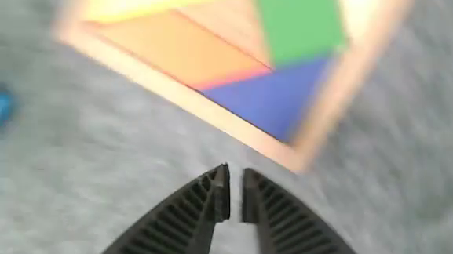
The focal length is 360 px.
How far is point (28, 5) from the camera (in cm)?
16.0
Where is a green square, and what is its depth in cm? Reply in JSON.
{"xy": [297, 4], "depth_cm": 15.7}
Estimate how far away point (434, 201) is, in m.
0.186
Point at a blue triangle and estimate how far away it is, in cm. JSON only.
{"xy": [271, 100], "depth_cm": 16.7}
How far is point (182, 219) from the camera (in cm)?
9.8
